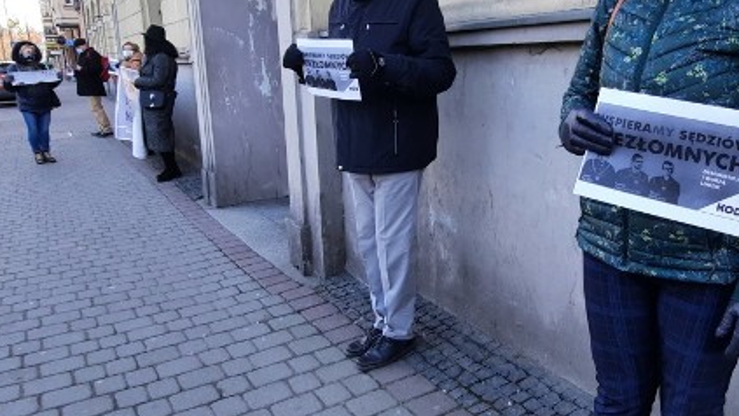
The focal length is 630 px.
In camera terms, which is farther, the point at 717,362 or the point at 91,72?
the point at 91,72

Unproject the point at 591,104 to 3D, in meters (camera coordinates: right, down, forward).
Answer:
(0.71, -0.33, 1.93)

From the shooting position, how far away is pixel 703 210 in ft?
4.93

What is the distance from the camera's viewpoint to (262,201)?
284 inches

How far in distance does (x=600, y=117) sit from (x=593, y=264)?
0.47 meters

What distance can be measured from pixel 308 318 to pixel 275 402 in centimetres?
95

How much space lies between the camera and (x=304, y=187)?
15.4ft

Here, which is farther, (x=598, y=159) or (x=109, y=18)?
(x=109, y=18)

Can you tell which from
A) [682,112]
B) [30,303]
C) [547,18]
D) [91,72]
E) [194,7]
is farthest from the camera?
[91,72]

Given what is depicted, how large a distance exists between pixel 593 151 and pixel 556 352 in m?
1.66

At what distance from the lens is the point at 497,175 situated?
10.7 ft

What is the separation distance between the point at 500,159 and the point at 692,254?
1695 millimetres

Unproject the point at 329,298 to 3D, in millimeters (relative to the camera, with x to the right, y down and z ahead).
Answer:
(-251, 607, 4337)

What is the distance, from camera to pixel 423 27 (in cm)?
297

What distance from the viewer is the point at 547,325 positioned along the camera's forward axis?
122 inches

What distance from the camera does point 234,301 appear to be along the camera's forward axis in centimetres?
441

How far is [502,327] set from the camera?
346cm

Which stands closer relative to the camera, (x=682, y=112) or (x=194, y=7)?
(x=682, y=112)

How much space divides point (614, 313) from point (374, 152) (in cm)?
158

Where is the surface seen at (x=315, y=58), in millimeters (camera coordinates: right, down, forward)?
(-263, -771, 3271)

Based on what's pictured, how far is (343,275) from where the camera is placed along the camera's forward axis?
4718 mm

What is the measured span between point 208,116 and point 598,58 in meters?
5.45

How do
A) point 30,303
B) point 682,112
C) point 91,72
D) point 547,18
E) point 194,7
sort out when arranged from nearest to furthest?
point 682,112, point 547,18, point 30,303, point 194,7, point 91,72
